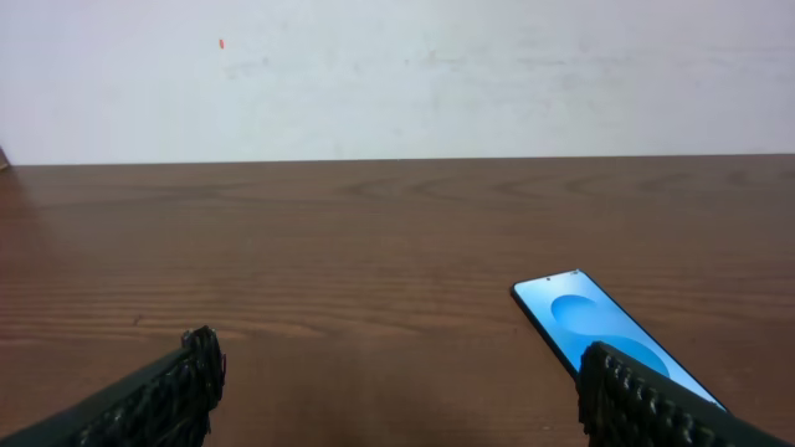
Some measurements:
Question: How far do I shift left or right to line up with the phone (millimetres)? Roughly is fine.
Answer: About 144 millimetres to the right.

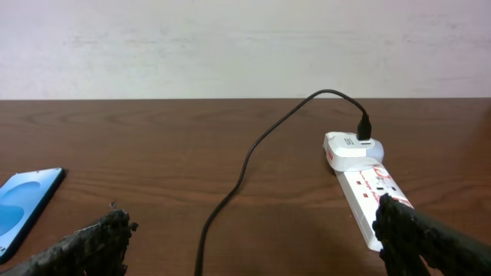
Question: How far do I shift left or right to line up with the narrow white power strip socket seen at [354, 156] (millimetres)? Roughly is fine.
Answer: About 142 millimetres to the right.

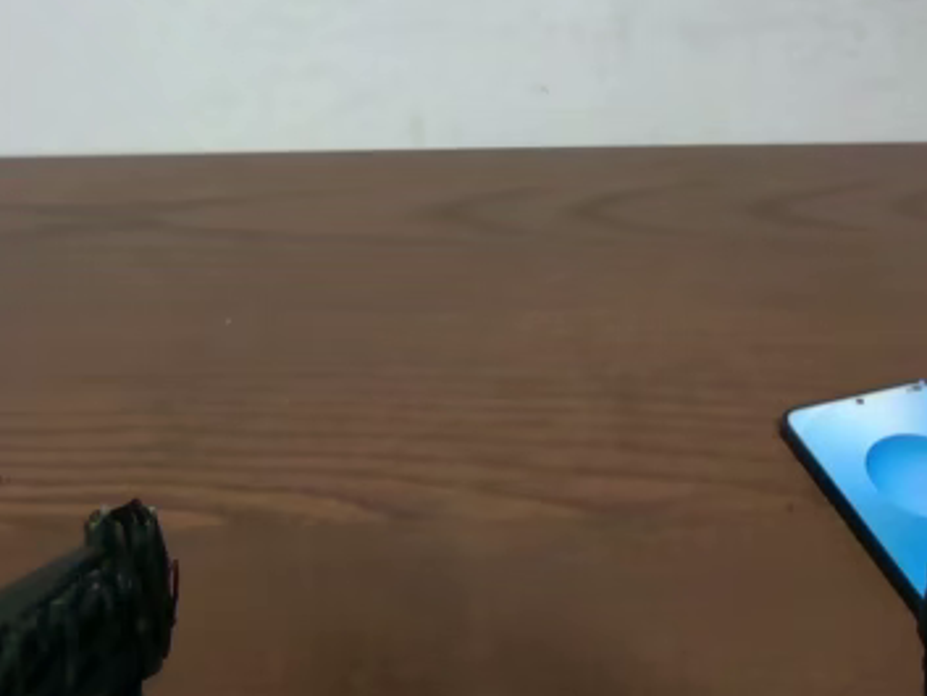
Question: How far do I shift left or right to line up with the phone (millimetres)? Roughly is fine.
Answer: About 142 millimetres to the right.

